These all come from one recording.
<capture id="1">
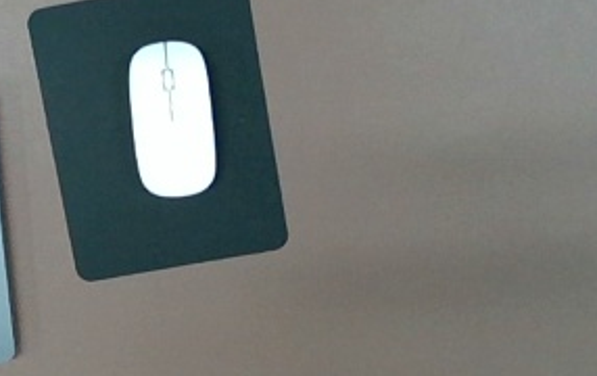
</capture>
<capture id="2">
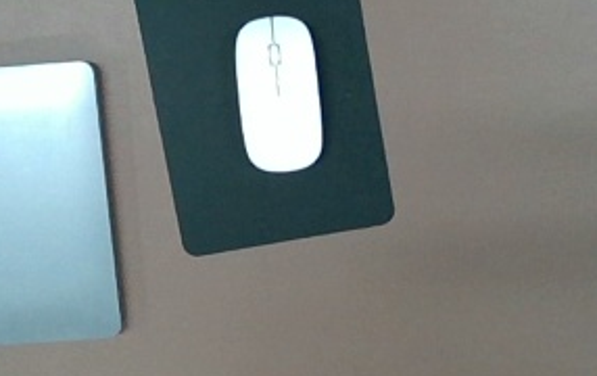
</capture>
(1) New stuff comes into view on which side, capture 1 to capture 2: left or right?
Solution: Left
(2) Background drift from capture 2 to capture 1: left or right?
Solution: Left
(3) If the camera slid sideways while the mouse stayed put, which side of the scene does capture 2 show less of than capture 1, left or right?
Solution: Right
